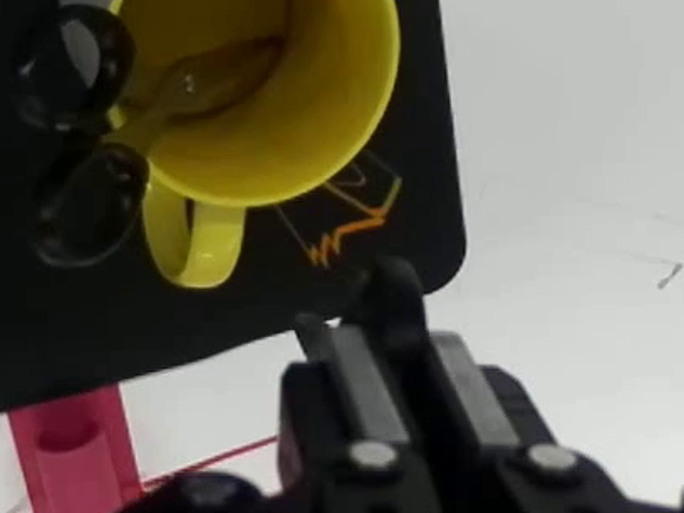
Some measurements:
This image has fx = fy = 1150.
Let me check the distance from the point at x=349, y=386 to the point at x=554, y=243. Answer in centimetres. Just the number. 32.9
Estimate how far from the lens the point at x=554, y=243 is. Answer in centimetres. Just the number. 46.7
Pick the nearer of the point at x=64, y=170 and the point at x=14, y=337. point at x=64, y=170
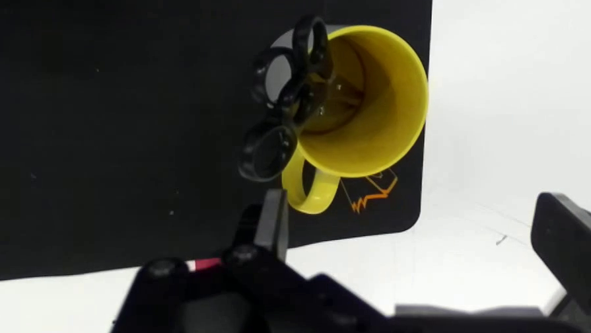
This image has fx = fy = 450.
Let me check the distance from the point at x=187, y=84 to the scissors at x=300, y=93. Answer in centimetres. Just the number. 13.4
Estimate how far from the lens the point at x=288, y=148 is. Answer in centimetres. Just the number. 21.2
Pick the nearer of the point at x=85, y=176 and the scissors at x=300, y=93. scissors at x=300, y=93
